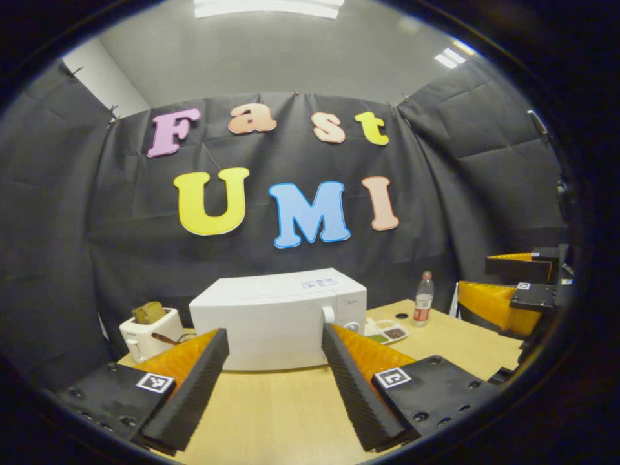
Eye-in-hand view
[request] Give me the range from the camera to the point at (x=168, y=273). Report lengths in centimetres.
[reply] It's roughly 73.7 centimetres from the lens.
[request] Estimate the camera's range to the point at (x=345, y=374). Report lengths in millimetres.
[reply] Close to 82 millimetres.
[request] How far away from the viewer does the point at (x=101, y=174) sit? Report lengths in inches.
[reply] Roughly 24.8 inches from the viewpoint.
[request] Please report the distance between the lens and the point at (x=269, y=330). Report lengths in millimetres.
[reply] It's 436 millimetres away.
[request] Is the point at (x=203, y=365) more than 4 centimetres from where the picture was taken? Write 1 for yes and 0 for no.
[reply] 1
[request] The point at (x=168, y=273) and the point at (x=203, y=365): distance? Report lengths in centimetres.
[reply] Straight line: 87.9 centimetres.
